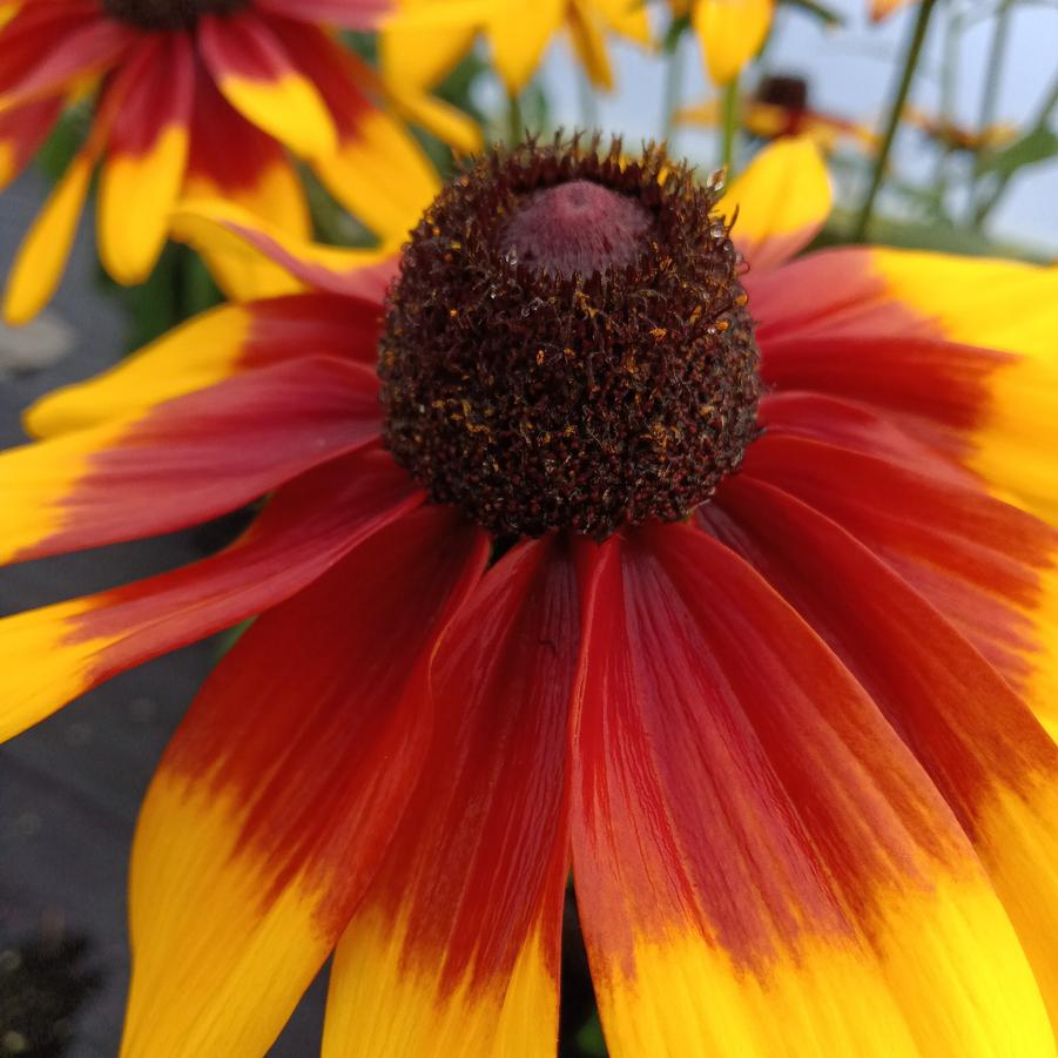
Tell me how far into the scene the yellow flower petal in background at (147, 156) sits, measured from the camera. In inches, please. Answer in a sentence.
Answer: The range from the camera to the yellow flower petal in background at (147, 156) is 7.4 in.
